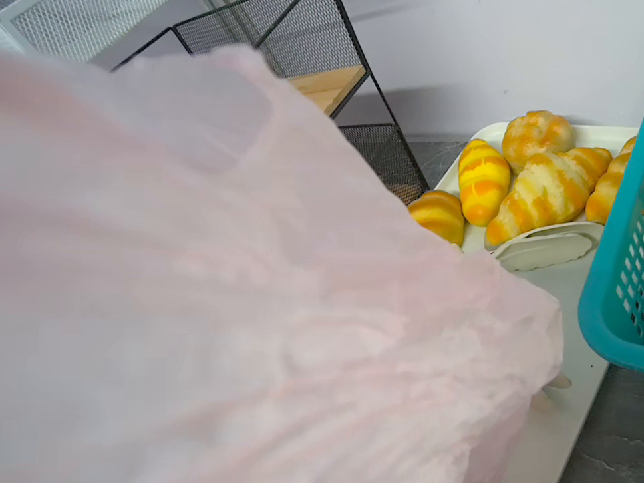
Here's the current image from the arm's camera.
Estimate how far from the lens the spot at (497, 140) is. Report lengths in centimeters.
53.0 centimeters
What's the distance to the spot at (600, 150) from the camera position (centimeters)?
40.4 centimeters
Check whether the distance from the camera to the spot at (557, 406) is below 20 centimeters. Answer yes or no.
No
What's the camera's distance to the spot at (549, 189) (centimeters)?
38.9 centimeters
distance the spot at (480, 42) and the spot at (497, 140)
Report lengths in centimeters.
10.8 centimeters
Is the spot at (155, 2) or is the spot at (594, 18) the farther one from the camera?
The spot at (155, 2)
